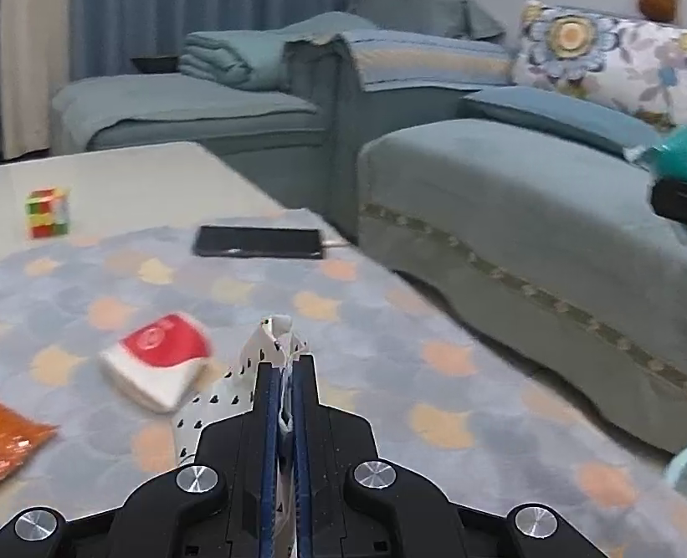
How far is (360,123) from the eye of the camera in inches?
54.68

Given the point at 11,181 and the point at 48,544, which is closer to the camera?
the point at 48,544

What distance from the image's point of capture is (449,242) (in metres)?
1.21

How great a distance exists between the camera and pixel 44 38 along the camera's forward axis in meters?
1.74

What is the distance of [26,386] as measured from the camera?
1.213 ft

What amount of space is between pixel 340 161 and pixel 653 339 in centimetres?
101.3

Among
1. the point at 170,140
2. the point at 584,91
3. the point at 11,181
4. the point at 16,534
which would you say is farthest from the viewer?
the point at 584,91

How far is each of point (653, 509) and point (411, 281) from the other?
3.685 ft

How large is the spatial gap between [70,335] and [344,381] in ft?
0.86

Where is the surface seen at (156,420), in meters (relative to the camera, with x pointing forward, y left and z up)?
(0.367, 0.142, -0.111)

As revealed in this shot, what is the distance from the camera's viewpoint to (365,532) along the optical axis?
0.07 m

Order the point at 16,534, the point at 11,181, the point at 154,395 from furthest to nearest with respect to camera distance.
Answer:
the point at 11,181, the point at 154,395, the point at 16,534

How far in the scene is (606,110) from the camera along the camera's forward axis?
1253 millimetres

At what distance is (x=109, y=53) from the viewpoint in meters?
1.92

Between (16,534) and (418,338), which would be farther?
(418,338)

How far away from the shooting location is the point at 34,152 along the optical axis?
1910mm

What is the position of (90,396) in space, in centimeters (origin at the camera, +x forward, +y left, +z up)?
(37.7, 20.3, -9.9)

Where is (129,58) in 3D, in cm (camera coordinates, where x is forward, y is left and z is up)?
(199.5, 93.7, 98.1)

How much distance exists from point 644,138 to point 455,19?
1.11 meters

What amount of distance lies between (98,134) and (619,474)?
122.8 centimetres

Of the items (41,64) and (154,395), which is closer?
(154,395)

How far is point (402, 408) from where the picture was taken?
0.41 meters

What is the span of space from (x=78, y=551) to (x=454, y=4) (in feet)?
7.45
